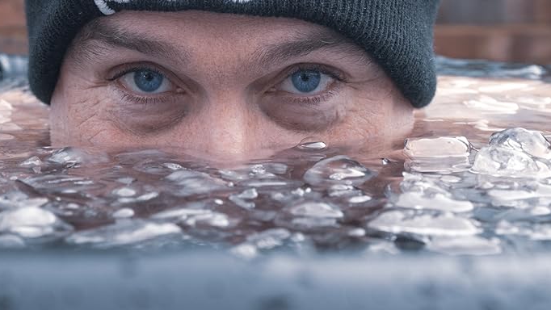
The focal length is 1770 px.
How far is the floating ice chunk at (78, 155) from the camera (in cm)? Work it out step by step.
Edge pixels: (46, 156), (110, 156)
Physical size ≈ 2.4 cm
Size in the image = 110 - 46 = 64 px
Distance = focal length × physical size / size in the image = 1770 × 2.4 / 64 = 66.4 cm
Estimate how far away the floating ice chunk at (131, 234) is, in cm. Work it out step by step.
Edge pixels: (66, 239), (182, 229)
Physical size ≈ 3.2 cm
Size in the image = √((182 - 66)² + (239 - 229)²) = 116 px
Distance = focal length × physical size / size in the image = 1770 × 3.2 / 116 = 48.8 cm
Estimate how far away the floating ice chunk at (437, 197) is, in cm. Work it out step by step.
Edge pixels: (390, 197), (474, 204)
Physical size ≈ 2.6 cm
Size in the image = √((474 - 390)² + (204 - 197)²) = 84 px
Distance = focal length × physical size / size in the image = 1770 × 2.6 / 84 = 54.8 cm
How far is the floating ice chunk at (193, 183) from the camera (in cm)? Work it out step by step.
Edge pixels: (168, 183), (230, 183)
Physical size ≈ 2.0 cm
Size in the image = 230 - 168 = 62 px
Distance = focal length × physical size / size in the image = 1770 × 2.0 / 62 = 57.1 cm
